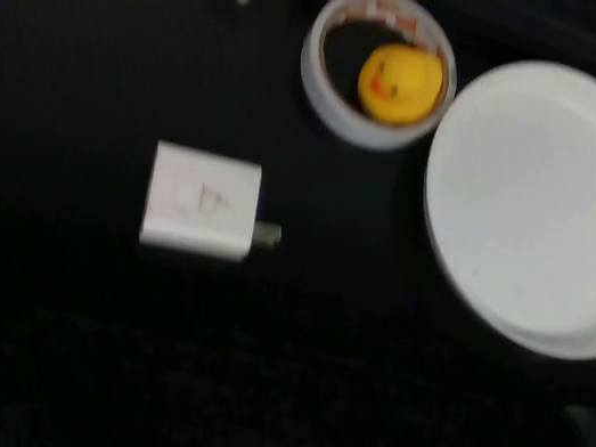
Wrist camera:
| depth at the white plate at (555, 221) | 45.7cm |
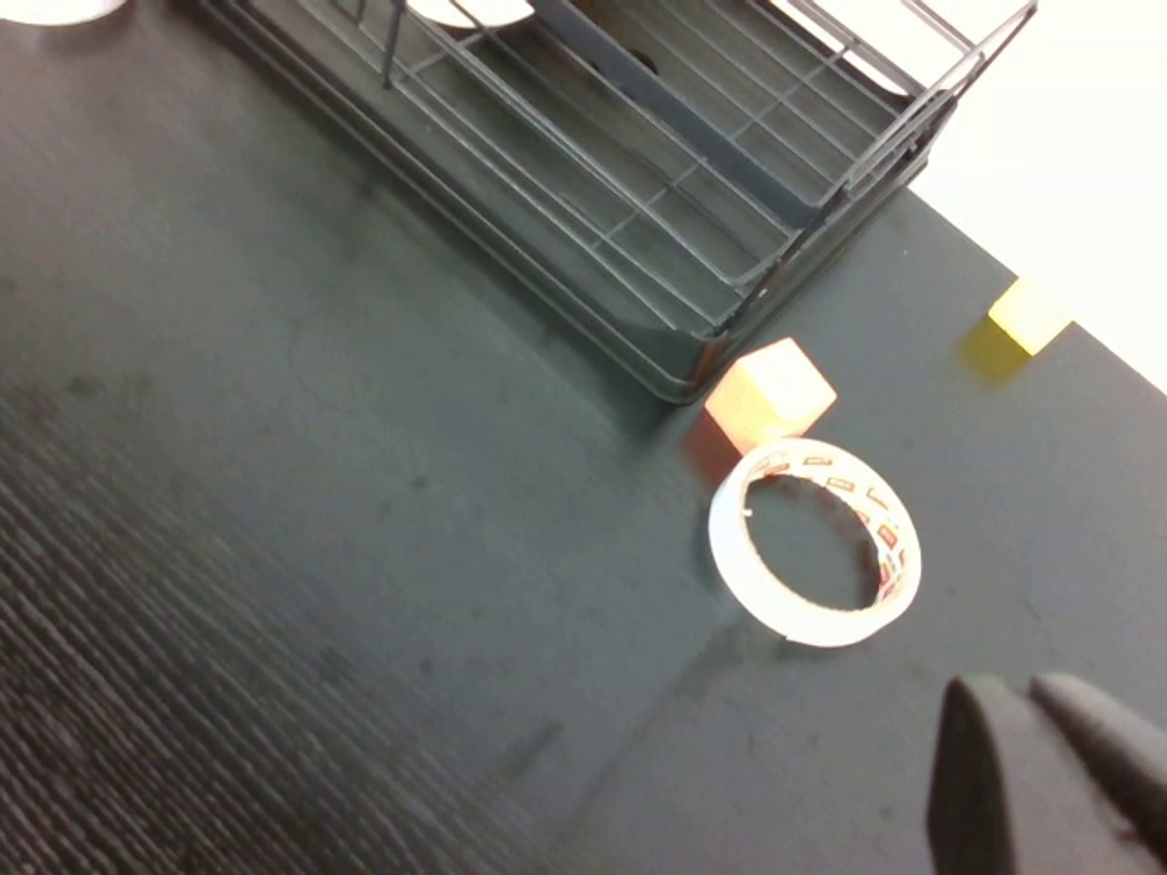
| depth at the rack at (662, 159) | 59.2cm |
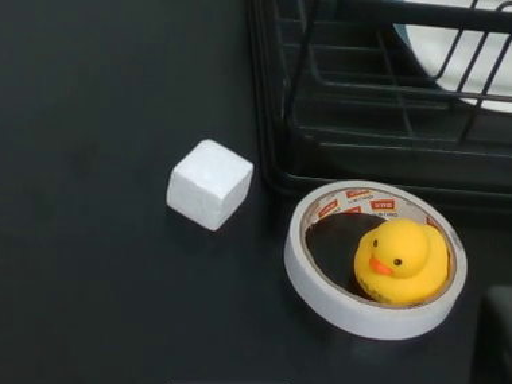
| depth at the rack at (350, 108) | 54.6cm |
